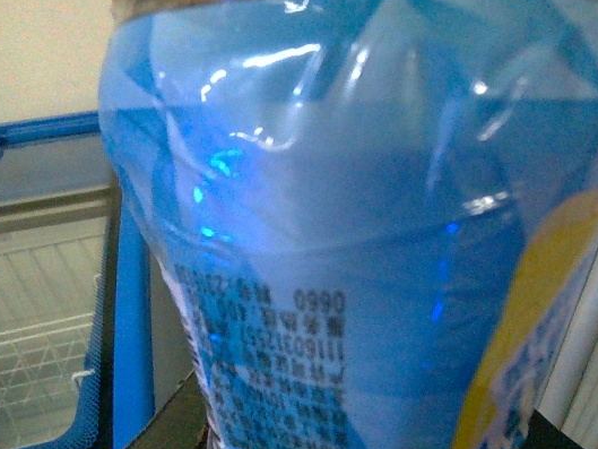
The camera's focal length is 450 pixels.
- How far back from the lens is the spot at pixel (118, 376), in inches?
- I'd estimate 12.8 in.
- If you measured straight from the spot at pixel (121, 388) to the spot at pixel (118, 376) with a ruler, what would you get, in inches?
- ~0.5 in
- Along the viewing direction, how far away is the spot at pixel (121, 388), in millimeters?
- I'd say 316 mm.
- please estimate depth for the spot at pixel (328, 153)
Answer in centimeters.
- The spot at pixel (328, 153) sits about 10.4 cm away.
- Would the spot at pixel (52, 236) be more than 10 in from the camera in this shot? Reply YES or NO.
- YES
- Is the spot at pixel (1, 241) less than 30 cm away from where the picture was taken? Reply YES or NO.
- NO
